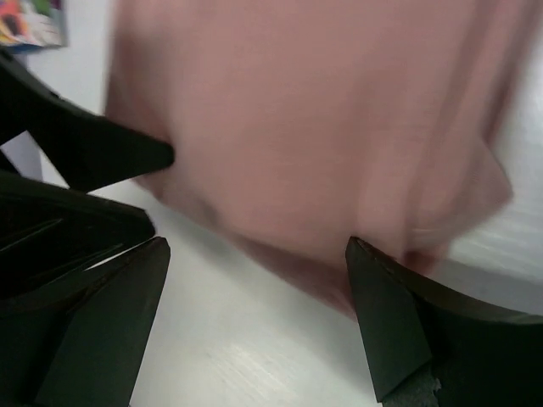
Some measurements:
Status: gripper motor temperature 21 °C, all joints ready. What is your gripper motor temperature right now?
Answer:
21 °C
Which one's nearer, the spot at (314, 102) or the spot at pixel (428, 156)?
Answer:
The spot at pixel (428, 156), I think.
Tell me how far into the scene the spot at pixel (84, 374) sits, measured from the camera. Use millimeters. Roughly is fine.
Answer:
That's 83 millimetres.
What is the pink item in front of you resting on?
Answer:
A pale, whitish surface
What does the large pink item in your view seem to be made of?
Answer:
It seems to be made of soft fabric.
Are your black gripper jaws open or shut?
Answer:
Open
